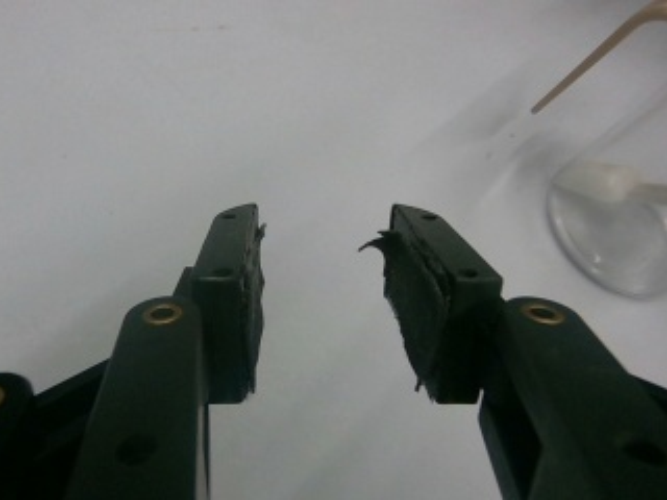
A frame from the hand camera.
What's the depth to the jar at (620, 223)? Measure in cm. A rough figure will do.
Approximately 24 centimeters.
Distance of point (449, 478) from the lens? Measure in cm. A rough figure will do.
It's about 16 centimeters away.
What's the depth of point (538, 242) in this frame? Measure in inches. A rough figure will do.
It's about 9 inches away.
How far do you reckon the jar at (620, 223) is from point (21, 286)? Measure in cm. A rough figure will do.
The distance is about 27 centimeters.
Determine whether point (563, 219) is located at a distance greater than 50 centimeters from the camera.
No.
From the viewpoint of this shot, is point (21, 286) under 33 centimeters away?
Yes.
